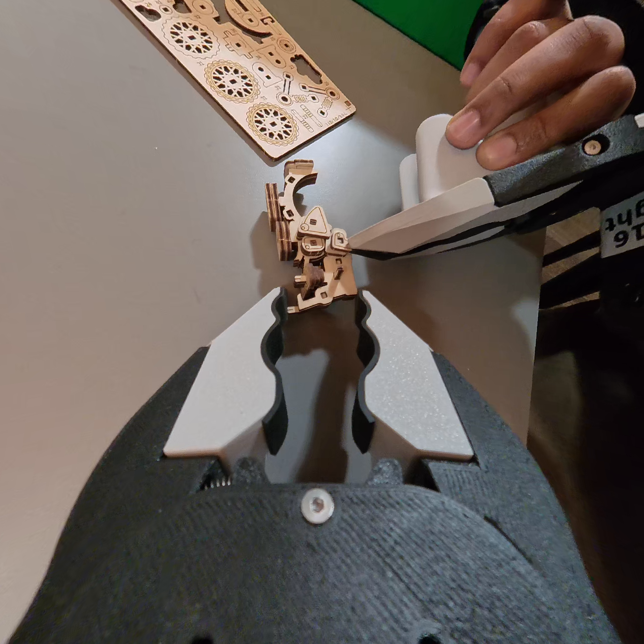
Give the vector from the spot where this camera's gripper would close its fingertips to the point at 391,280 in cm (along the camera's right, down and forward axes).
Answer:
(4.7, -1.3, 2.9)

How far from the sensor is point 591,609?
0.042m

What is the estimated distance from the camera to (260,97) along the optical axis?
7.07 inches

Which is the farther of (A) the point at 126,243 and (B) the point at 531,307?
(B) the point at 531,307

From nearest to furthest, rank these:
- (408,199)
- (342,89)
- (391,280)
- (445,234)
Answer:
(445,234) → (408,199) → (391,280) → (342,89)

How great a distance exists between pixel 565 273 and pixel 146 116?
458 mm

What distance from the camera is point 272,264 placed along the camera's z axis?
15.6 centimetres

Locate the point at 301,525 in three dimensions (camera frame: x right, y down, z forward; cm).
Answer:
(-0.4, 3.6, 4.7)

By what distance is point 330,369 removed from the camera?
6.02 inches

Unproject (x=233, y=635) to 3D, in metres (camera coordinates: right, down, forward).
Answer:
(-0.012, 0.043, 0.037)

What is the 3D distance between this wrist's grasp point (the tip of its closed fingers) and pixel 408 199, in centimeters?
7.5

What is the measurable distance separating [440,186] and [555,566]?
137 millimetres

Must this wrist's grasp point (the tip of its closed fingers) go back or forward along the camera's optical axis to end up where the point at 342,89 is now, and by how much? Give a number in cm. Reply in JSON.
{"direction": "forward", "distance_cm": 5.8}

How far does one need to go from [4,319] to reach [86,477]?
0.073 m

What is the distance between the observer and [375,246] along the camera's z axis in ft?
0.455

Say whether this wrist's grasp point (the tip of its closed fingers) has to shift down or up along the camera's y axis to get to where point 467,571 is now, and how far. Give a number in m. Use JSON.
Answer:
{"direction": "down", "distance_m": 0.054}

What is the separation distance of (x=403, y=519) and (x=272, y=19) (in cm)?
30.4

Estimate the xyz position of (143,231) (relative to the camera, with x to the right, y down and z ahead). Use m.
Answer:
(-0.091, -0.046, 0.138)

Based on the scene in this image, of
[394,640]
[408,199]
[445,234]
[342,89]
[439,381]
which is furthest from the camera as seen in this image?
[342,89]

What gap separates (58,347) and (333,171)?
18.2 centimetres

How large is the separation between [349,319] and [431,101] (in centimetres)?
22.9

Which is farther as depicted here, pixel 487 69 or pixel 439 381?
pixel 487 69

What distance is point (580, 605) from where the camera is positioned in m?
0.042

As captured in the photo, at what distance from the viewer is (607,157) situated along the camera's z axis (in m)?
0.103

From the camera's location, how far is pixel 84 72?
0.482ft

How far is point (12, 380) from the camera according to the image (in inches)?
4.24

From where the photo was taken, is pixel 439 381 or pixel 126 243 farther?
pixel 126 243
